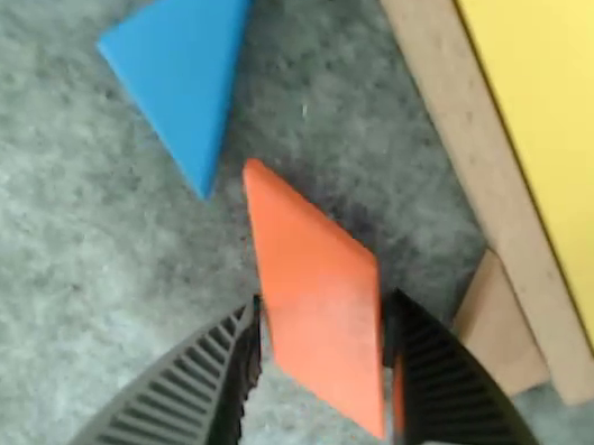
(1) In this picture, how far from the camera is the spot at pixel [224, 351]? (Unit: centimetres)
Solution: 9.9 cm, roughly.
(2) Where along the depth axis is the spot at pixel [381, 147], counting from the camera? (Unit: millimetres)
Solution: The camera is 103 mm from the spot at pixel [381, 147].
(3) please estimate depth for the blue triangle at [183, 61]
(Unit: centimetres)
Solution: The depth is 9.0 cm.
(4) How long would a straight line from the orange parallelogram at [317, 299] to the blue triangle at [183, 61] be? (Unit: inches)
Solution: roughly 2.1 in
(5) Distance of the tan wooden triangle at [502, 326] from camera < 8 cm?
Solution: no
